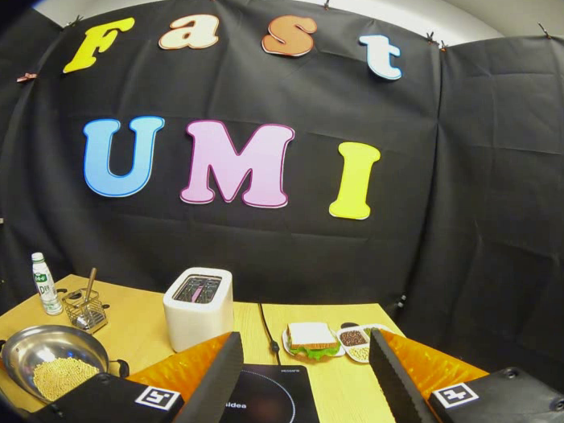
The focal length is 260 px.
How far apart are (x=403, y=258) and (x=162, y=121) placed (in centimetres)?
113.5

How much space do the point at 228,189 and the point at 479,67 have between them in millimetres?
1314

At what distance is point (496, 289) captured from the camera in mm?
659

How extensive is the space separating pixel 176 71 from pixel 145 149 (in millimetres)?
368

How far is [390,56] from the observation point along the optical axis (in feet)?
3.005

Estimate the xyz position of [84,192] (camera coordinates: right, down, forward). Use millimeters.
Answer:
(-740, -87, 750)

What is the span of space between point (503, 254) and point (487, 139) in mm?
527

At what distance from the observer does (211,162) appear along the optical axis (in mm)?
861

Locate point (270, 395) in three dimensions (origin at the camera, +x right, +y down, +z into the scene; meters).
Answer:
(-0.028, 0.348, 0.331)

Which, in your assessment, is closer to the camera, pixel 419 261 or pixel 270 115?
pixel 270 115

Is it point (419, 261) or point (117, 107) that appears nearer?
point (117, 107)

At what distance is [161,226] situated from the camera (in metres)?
0.857

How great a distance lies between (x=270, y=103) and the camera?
870 mm

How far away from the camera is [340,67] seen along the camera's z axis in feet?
2.925

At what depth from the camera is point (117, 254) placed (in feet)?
2.715

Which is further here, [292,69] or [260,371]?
[292,69]

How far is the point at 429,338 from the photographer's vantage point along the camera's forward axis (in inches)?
33.54

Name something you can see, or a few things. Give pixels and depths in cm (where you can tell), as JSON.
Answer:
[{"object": "pot", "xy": [47, 342]}, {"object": "sandwich plate", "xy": [311, 338], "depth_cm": 50.9}]
